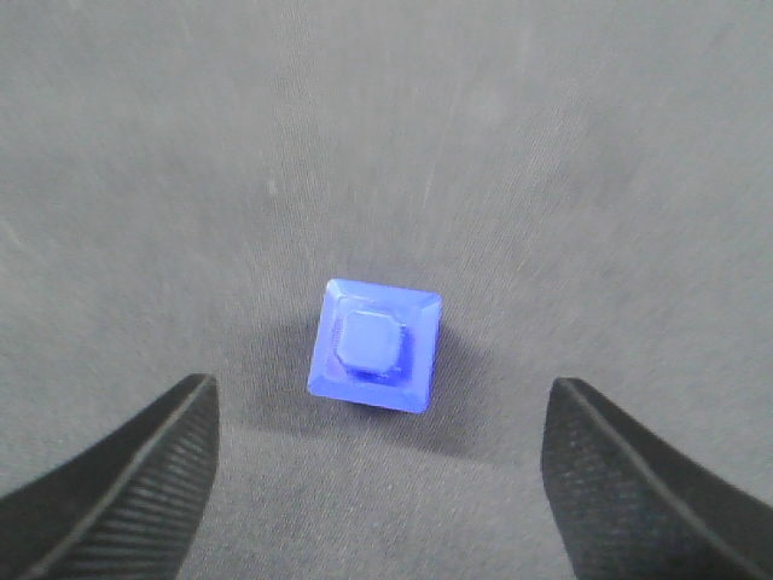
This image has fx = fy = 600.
Depth to the blue block, please. Measure in cm. No need to be exact. Answer: 21
open gripper how much for the blue block, in cm? No need to be exact. Answer: 5
